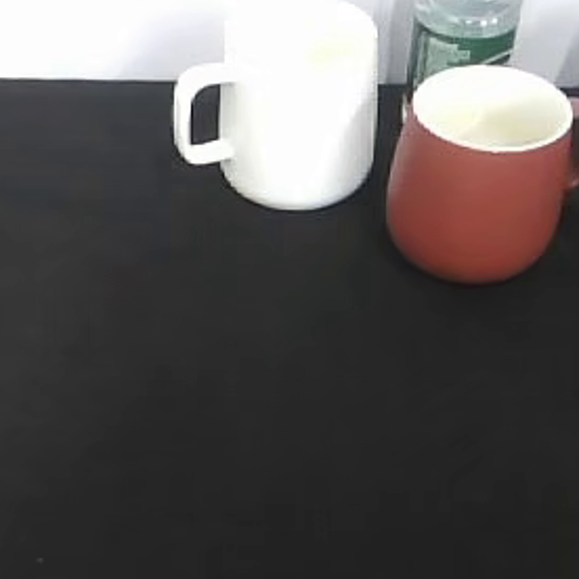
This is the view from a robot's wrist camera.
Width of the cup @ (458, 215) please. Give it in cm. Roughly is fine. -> ~8 cm
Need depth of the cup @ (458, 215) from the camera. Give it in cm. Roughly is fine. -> ~49 cm
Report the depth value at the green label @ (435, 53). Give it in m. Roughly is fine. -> ~0.56 m
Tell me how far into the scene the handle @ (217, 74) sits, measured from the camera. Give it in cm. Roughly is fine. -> ~55 cm
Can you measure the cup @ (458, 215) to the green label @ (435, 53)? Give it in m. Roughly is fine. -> ~0.12 m
